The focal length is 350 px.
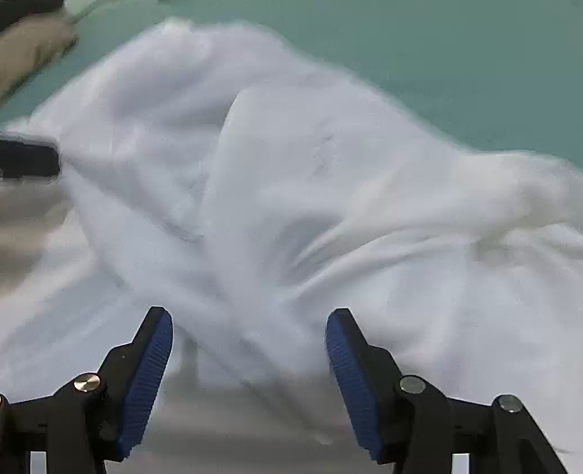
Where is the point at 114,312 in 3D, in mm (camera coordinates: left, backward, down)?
(78, -138, 34)

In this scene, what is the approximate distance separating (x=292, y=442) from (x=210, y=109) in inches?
6.94

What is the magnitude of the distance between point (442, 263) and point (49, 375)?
0.591ft

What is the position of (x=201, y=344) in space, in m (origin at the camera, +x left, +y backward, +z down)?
(0.036, -0.132, 0.043)

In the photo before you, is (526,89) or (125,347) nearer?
(125,347)

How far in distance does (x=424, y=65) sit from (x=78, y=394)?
28.1 cm

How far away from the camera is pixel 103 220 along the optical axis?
0.158m

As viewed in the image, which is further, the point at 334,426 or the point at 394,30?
the point at 394,30

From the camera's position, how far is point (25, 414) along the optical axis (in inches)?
2.25

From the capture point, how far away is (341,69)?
8.98 inches

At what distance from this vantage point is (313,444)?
11.6cm

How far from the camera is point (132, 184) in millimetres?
165

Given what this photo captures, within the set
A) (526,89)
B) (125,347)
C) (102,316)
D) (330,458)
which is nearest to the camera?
(125,347)

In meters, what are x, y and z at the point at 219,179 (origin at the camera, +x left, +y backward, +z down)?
(0.033, -0.158, -0.027)

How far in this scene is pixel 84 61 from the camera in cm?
27.8

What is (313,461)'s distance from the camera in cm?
11.2

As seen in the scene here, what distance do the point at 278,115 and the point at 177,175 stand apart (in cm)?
6.1

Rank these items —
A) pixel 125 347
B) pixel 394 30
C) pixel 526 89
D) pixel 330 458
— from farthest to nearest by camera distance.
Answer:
pixel 394 30, pixel 526 89, pixel 330 458, pixel 125 347

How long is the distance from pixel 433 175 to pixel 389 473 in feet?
0.427

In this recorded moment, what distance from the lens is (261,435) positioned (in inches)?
4.65

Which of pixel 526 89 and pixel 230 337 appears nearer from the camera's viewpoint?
pixel 230 337

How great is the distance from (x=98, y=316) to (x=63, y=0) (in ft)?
1.422

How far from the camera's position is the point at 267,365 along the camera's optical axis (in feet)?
0.410
